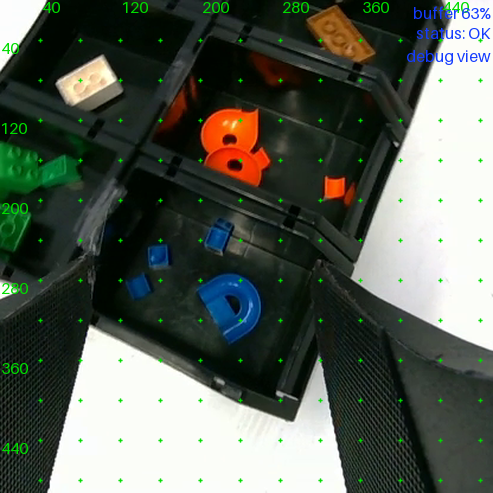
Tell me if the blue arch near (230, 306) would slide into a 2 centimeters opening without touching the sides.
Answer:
no
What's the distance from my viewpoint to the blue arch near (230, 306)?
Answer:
35.7 centimeters
